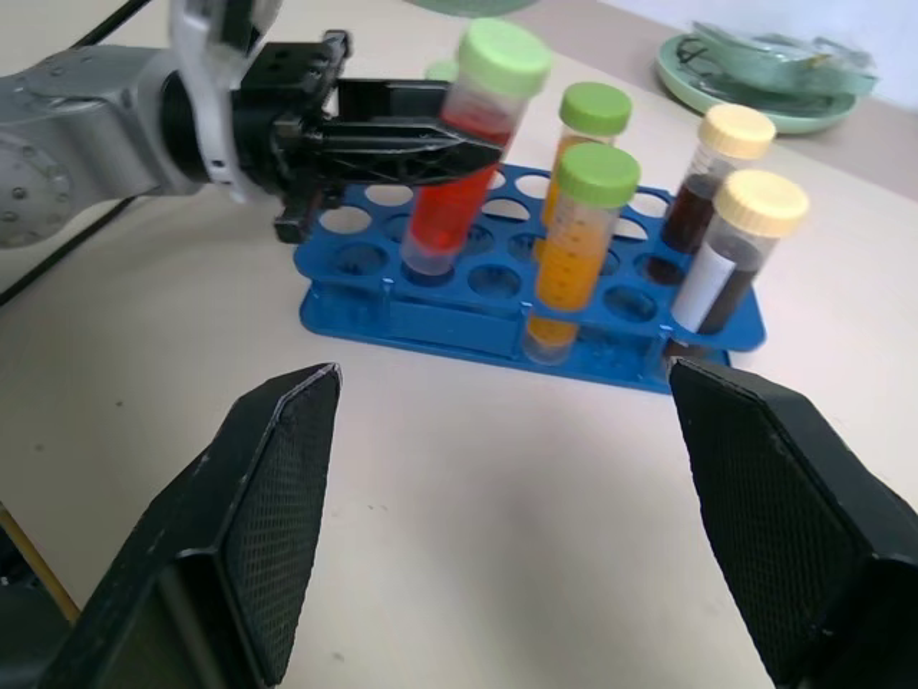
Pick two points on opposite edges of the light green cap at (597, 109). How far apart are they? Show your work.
Real size ≈ 3.2 cm
Edges: (563, 101), (628, 117)
Size in the image = √((628 − 563)² + (117 − 101)²) = 67 px
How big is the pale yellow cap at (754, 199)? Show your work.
Real size ≈ 3.2 cm
Edges: (723, 184), (799, 222)
Size in the image = √((799 − 723)² + (222 − 184)²) = 85 px
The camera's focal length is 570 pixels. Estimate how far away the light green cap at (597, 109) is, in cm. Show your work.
Distance from the camera = focal length × real size / size in the image = 570 × 3.2 / 67 = 27.2 cm
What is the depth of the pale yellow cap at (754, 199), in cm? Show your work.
Distance from the camera = focal length × real size / size in the image = 570 × 3.2 / 85 = 21.5 cm
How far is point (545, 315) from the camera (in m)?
0.273
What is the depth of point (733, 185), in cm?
23.0
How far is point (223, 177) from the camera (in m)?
0.227
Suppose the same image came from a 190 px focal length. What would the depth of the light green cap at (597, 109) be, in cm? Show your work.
Distance from the camera = focal length × real size / size in the image = 190 × 3.2 / 67 = 9.1 cm
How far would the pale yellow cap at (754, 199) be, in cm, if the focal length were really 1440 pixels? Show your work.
Distance from the camera = focal length × real size / size in the image = 1440 × 3.2 / 85 = 54.2 cm
